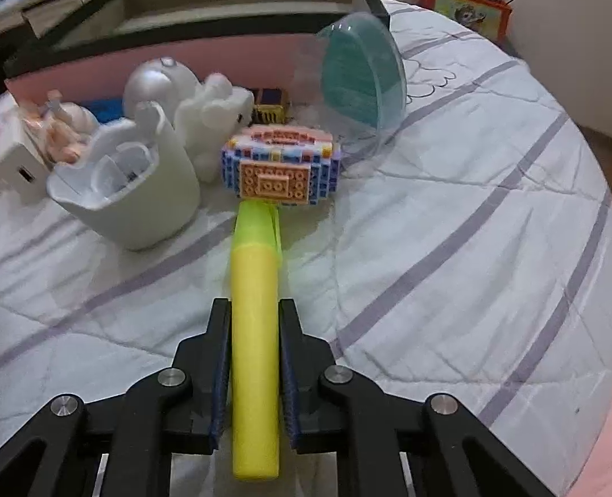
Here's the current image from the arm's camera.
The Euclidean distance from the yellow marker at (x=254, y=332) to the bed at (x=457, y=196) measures 0.113 m.
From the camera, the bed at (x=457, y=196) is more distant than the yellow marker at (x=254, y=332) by 0.058 m.
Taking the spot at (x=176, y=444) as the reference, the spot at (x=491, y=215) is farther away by 0.085 m.
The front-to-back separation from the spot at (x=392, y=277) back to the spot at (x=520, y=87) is 0.086 m.
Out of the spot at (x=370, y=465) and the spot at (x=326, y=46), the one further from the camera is the spot at (x=326, y=46).
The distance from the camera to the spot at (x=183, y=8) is 0.313 m.
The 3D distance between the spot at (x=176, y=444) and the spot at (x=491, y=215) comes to 0.151 m.
